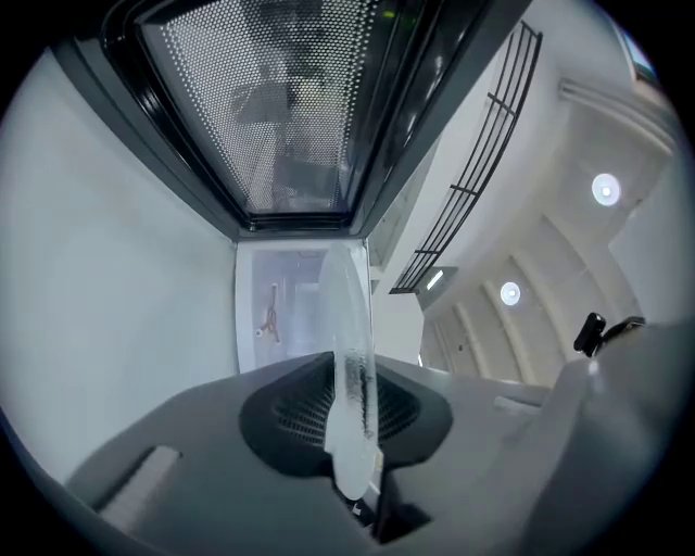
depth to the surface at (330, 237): 0.3 m
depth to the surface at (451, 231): 2.9 m
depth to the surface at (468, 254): 3.5 m
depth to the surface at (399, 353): 3.6 m
